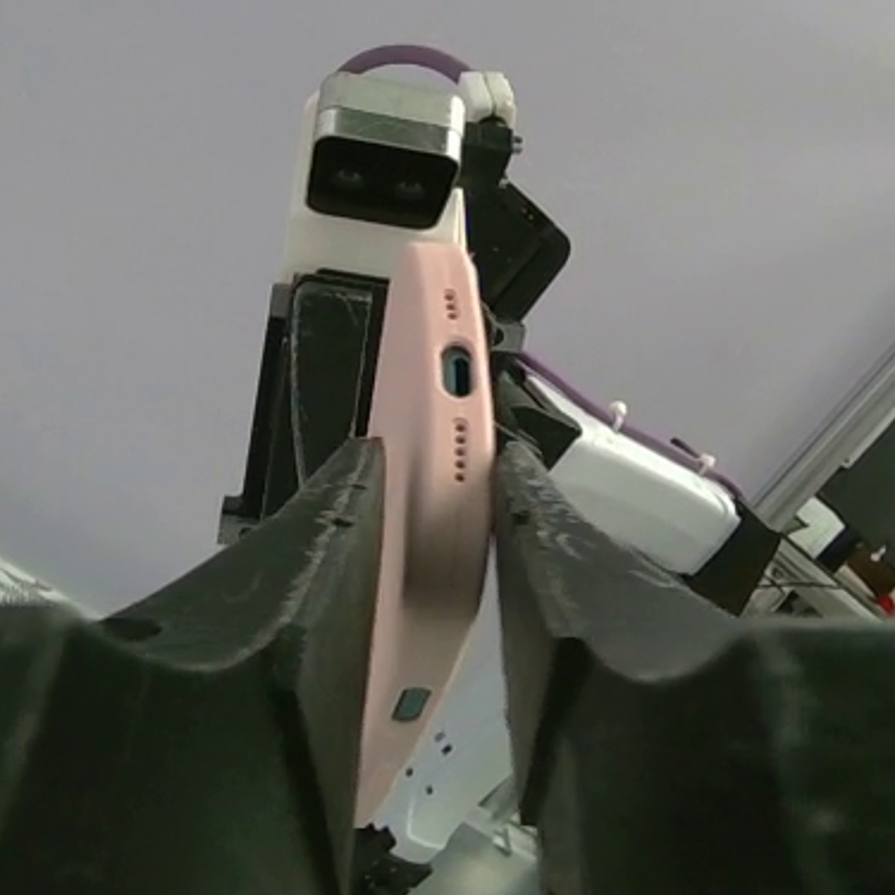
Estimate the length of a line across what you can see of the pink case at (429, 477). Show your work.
Actual size ≈ 9.1 cm
Endpoints: (421, 736), (438, 244)
Size in the image = sqrt((438 - 421)^2 + (736 - 244)^2) = 492 px
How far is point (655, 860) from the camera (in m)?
0.049
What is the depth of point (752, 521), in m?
0.549
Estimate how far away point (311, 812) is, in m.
0.071
